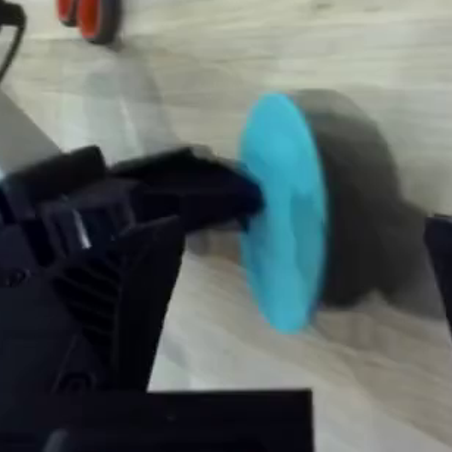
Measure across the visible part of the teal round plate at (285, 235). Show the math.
Real size ≈ 11.2 cm
Opposite edges: (282, 95), (286, 332)
Size in pixels = √((286 − 282)² + (332 − 95)²) = 237 px
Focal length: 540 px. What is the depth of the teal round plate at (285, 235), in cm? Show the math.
Distance from the camera = focal length × real size / size in pixels = 540 × 11.2 / 237 = 25.5 cm
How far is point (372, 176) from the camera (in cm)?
25.2
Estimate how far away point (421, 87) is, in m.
0.231
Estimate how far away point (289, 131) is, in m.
0.249
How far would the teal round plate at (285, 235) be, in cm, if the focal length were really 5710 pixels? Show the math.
Distance from the camera = focal length × real size / size in pixels = 5710 × 11.2 / 237 = 269.8 cm
